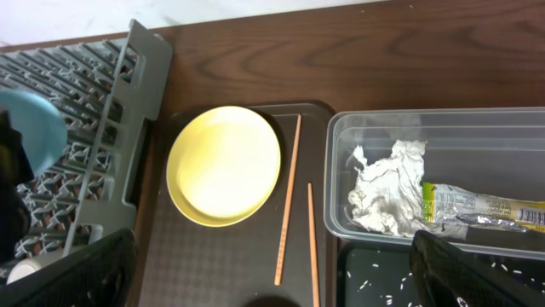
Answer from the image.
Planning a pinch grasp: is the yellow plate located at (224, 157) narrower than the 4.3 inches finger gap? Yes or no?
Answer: no
